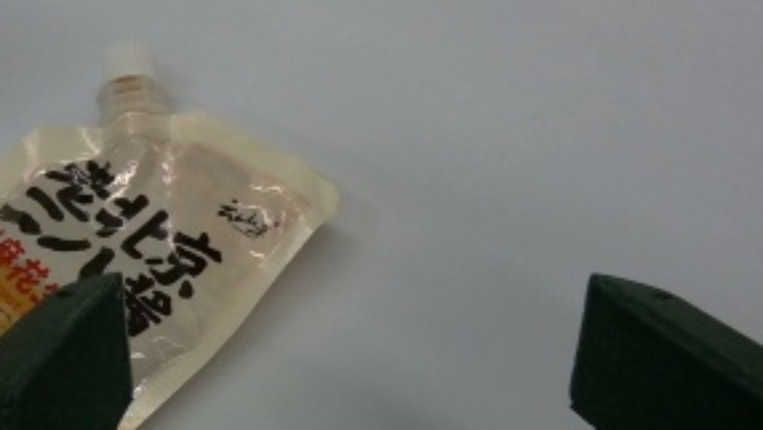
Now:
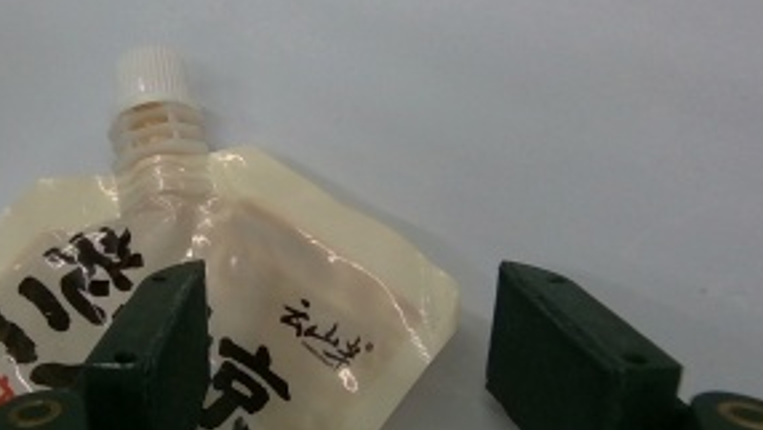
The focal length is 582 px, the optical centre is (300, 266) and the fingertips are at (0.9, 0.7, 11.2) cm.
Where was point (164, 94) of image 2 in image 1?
[139, 72]
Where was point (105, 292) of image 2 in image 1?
[90, 201]
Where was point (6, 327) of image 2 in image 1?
[18, 214]
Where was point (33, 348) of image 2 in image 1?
[38, 226]
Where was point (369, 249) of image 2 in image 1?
[281, 169]
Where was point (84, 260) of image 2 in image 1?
[74, 181]
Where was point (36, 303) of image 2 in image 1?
[40, 202]
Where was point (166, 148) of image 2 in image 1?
[139, 107]
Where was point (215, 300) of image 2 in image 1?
[170, 207]
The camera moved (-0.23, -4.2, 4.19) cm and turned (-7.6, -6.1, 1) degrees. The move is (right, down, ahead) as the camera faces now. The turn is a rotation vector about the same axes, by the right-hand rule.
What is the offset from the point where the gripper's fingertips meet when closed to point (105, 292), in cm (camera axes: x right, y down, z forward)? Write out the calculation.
Match in image 1: (90, 201)
Lens distortion: small
With the camera's turn undone = (90, 201) rotated by (7.6, 6.1, -1) degrees = (152, 128)
Shift in y = 128 - 292 = -164 px
Pixels from centre = 128 - 266 = -138 px
Depth = (focal length * move down - pixels from centre * move ahead) / shift = (582 * (-4.2) - (-138) * 4.19) / (-164) = (-2444.4 - (-578.22)) / (-164) = -1866.18 / (-164) = 11.4 cm
Right of the camera = (x - centre x) * depth / focal length = (105 - 300) * 11.4 / 582 = -3.8 cm
Down from the camera = (y - centre y) * depth / focal length = (292 - 266) * 11.4 / 582 = 0.5 cm
From the fingertips = (right, down, depth) - fingertips = (-3.8, 0.5, 11.4) - (0.9, 0.7, 11.2) = (-4.7, -0.2, 0.2) cm
Between the fingers? maybe
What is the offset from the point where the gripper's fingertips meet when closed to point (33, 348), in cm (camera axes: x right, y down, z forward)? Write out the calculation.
Match in image 1: (38, 226)
Lens distortion: small
With the camera's turn undone = (38, 226) rotated by (7.6, 6.1, -1) degrees = (104, 154)
Shift in y = 154 - 348 = -194 px
Pixels from centre = 154 - 266 = -112 px
Depth = (focal length * move down - pixels from centre * move ahead) / shift = (582 * (-4.2) - (-112) * 4.19) / (-194) = (-2444.4 - (-469.28)) / (-194) = -1975.12 / (-194) = 10.2 cm
Right of the camera = (x - centre x) * depth / focal length = (33 - 300) * 10.2 / 582 = -4.7 cm
Down from the camera = (y - centre y) * depth / focal length = (348 - 266) * 10.2 / 582 = 1.4 cm
From the fingertips = (right, down, depth) - fingertips = (-4.7, 1.4, 10.2) - (0.9, 0.7, 11.2) = (-5.6, 0.7, -1.0) cm
Between the fingers? no
